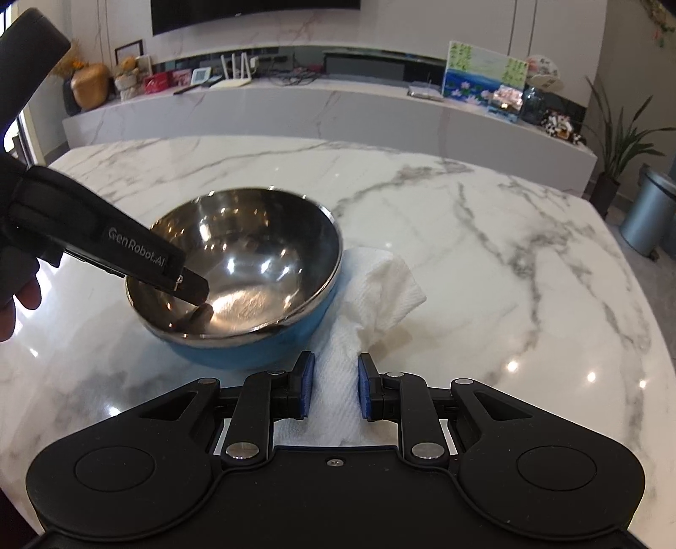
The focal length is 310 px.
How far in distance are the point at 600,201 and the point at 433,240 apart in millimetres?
1546

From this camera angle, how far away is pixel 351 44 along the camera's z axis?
119.5 cm

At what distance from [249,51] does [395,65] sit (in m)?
0.764

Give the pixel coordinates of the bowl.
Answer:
(253, 262)

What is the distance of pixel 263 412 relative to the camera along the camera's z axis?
7.1cm

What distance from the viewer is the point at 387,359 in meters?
0.204

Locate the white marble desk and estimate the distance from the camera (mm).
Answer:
(464, 236), 304 mm

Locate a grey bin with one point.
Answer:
(646,215)

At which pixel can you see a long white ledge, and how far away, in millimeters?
(338,110), 1235 millimeters

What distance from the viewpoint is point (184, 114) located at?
1.356 meters

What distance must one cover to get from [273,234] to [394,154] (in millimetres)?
309

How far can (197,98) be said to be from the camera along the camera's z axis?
1.288 m

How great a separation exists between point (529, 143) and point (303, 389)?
145.8 cm

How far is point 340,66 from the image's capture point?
4.368 ft

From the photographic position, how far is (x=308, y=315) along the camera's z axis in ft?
0.446

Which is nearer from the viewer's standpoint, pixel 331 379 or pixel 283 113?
pixel 331 379

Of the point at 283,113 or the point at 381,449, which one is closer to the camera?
the point at 381,449

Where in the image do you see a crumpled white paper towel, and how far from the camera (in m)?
(380, 291), 0.155 m

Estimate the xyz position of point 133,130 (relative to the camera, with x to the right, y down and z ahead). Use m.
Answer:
(-1.232, -0.937, 1.466)

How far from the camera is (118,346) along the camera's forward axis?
0.197 m

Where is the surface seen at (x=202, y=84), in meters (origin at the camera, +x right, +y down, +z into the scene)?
(-0.721, -1.080, 1.344)

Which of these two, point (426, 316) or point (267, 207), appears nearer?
point (267, 207)
